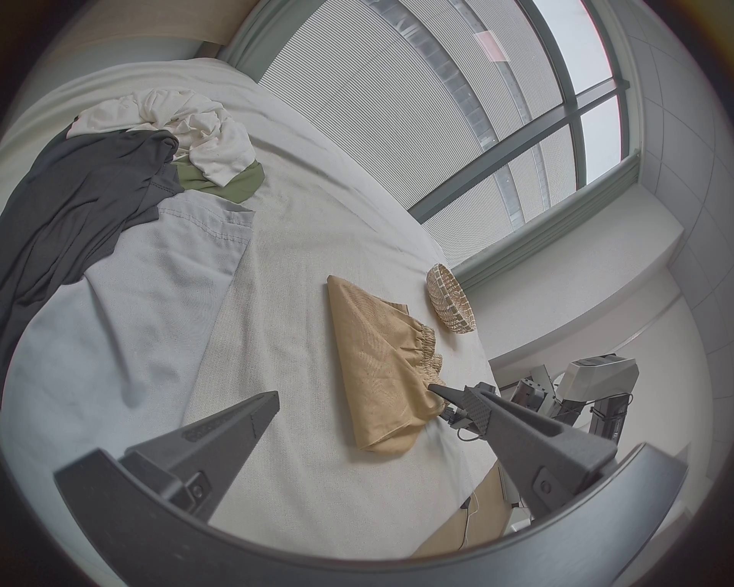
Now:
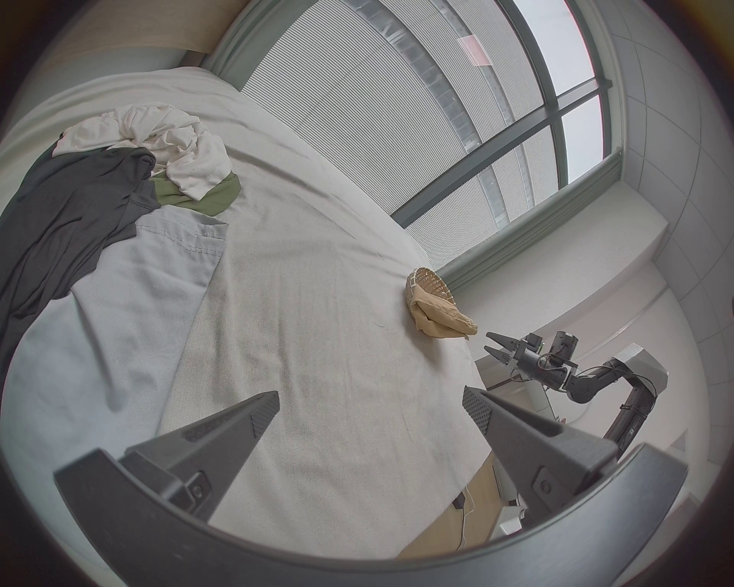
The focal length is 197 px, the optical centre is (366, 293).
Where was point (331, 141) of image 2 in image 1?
[349, 134]
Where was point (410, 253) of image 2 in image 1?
[428, 249]
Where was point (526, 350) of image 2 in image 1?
moved
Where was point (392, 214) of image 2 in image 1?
[409, 210]
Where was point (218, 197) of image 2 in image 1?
[243, 184]
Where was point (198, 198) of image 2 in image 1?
[223, 185]
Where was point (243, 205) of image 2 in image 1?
[267, 194]
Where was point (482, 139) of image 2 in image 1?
[498, 136]
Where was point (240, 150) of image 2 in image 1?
[262, 139]
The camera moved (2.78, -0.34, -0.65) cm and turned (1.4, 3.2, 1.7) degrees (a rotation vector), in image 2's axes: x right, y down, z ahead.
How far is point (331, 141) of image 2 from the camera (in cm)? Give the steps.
Same point in image 1: (349, 134)
Lens distortion: too large to triangulate
Estimated depth: about 96.5 cm
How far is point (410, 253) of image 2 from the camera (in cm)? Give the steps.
Same point in image 1: (428, 249)
Lens distortion: small
Corrected for the turn = (428, 249) rotated by (-1.4, -3.2, -1.7) degrees = (415, 253)
Disparity in x = 415 - 410 = 5 px, too small to triangulate
Estimated depth: about 111.0 cm
